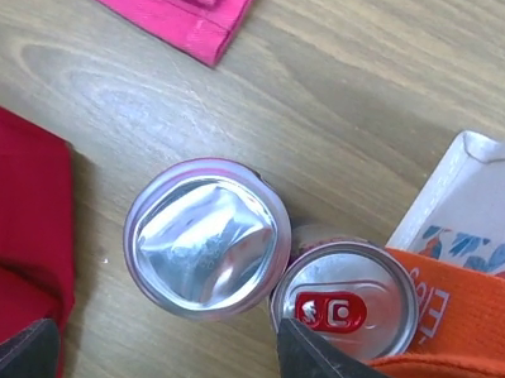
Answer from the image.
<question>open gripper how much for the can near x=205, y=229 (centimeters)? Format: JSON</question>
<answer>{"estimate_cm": 5.5}</answer>
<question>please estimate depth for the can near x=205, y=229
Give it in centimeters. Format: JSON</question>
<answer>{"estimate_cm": 16.1}</answer>
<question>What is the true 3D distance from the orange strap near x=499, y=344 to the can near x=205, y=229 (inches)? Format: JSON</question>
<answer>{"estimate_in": 3.7}</answer>
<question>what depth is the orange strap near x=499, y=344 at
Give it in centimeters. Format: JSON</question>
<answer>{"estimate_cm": 14.3}</answer>
